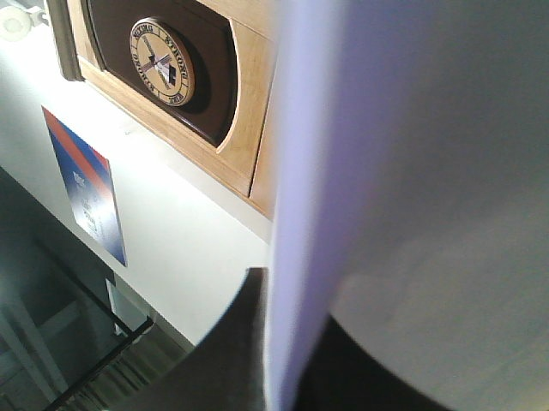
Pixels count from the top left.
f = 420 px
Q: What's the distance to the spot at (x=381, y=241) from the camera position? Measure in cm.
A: Approx. 32.9 centimetres.
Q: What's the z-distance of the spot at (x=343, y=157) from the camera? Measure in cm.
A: Approx. 19.9 centimetres.
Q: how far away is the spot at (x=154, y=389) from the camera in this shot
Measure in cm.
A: Approx. 6.2 centimetres.
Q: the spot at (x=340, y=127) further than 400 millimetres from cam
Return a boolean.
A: False
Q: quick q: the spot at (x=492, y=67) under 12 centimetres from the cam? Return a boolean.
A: False
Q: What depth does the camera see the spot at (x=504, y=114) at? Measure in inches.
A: Approx. 11.0 inches.
